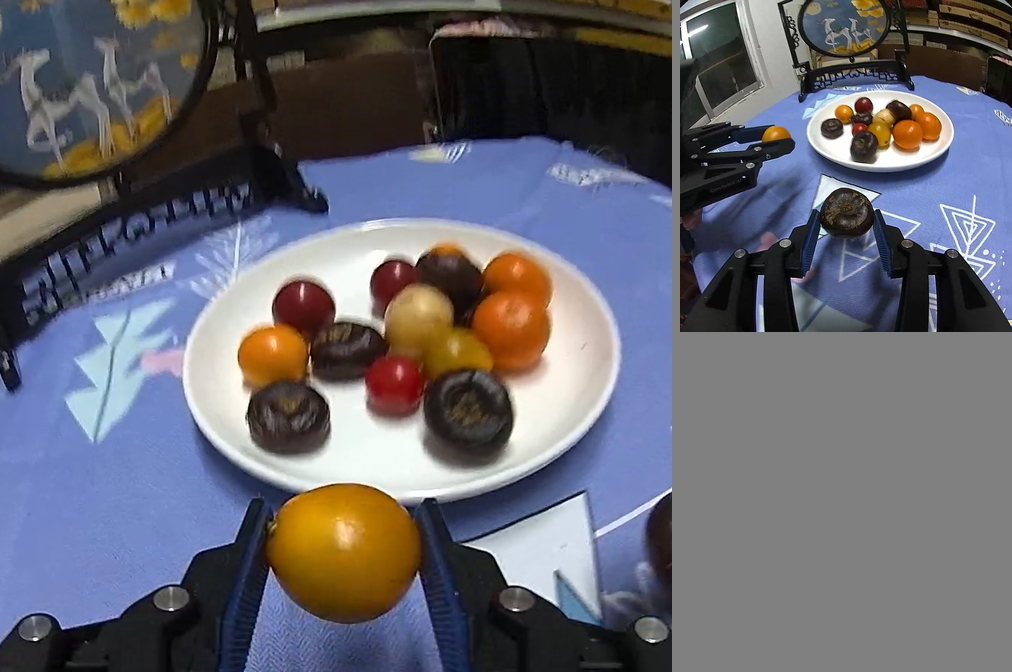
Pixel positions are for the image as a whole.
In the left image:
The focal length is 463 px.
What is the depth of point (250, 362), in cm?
25.4
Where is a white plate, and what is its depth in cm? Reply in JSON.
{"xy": [582, 423], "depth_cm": 18.2}
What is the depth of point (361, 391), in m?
0.259
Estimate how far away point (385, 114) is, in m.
1.043
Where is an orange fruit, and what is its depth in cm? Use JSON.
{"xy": [345, 552], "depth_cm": 9.9}
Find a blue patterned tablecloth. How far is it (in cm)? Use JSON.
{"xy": [48, 506], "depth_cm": 23.9}
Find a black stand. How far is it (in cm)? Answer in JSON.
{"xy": [71, 56], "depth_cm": 29.2}
